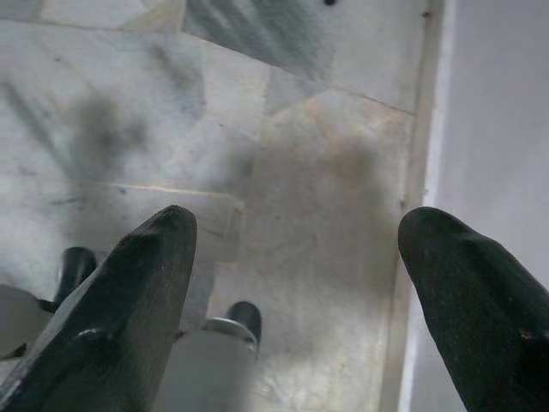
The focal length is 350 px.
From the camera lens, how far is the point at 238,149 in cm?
66.1

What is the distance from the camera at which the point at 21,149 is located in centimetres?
66.1

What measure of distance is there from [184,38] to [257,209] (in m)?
0.37

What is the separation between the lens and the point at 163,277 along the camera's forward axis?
0.07m

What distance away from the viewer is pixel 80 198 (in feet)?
2.12

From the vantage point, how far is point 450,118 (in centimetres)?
56.9

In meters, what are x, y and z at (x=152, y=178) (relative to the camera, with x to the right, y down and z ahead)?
(-0.228, -0.044, 0.652)

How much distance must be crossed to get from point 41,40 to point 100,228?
40.3cm

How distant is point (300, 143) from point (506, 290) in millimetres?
614

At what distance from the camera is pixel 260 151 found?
66.1cm

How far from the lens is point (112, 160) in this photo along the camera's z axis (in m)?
0.66

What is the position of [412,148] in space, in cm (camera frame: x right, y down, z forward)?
(26.1, -10.1, 65.8)

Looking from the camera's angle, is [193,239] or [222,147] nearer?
[193,239]

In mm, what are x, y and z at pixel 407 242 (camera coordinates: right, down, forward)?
(37, 11, 97)

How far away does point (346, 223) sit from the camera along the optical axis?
0.65 meters

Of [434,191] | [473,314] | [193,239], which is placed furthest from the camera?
[434,191]

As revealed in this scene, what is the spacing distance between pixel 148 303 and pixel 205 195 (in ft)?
1.95

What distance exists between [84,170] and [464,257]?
70.8 cm

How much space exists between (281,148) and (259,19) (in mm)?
272

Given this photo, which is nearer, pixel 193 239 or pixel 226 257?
pixel 193 239

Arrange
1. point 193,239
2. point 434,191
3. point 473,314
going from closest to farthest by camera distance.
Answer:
point 473,314
point 193,239
point 434,191

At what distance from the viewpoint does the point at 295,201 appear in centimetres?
64.9

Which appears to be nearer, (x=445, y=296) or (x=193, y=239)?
(x=445, y=296)
